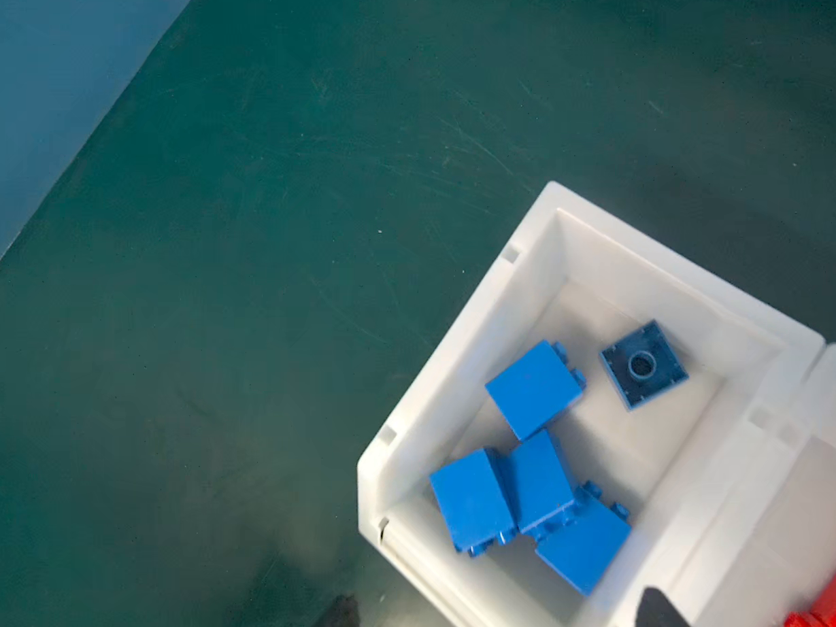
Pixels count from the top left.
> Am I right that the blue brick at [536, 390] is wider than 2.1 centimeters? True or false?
True
